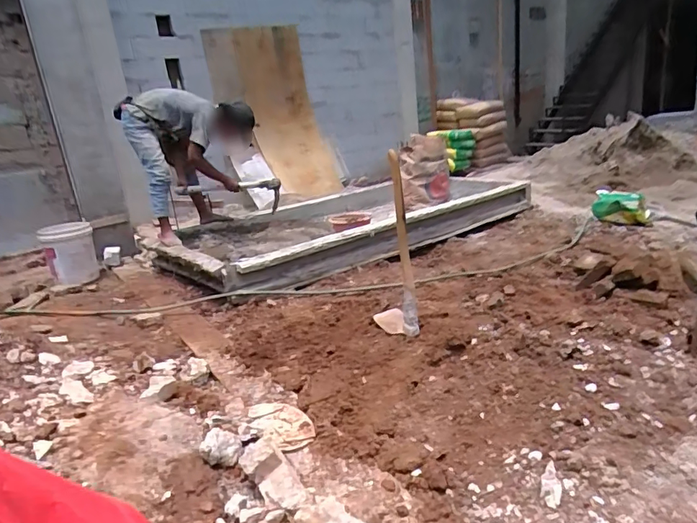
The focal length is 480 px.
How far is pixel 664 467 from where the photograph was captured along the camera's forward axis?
3.690 ft

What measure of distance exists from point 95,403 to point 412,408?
912 millimetres

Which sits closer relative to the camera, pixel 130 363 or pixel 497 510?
pixel 497 510

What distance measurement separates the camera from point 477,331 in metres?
1.79

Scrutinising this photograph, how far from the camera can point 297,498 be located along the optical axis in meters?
1.08

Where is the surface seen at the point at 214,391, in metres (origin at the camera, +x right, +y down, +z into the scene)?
(-0.468, 0.453, 1.669)

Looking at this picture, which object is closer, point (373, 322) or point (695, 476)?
point (695, 476)

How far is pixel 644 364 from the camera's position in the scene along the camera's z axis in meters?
1.44

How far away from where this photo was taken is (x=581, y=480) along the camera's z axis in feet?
3.60

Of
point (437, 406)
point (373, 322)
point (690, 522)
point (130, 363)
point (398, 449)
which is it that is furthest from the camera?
point (373, 322)

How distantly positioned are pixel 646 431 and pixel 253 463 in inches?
38.84

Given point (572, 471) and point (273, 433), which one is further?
point (273, 433)

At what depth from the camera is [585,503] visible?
3.451 feet

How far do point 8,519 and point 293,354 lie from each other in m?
1.69

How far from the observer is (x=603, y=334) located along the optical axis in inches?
64.60

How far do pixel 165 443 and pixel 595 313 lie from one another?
5.181ft

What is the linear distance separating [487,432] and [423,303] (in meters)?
0.92

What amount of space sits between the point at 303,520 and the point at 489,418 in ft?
1.94

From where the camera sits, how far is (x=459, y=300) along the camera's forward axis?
216.9cm

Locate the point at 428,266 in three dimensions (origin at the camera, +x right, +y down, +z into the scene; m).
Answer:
(0.481, 0.032, 2.867)

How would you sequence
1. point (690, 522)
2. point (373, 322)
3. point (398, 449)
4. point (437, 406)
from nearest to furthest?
point (690, 522) → point (398, 449) → point (437, 406) → point (373, 322)

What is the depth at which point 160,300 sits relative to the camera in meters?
2.47

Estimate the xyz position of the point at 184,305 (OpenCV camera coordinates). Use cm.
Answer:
(-79.9, 21.6, 233.8)
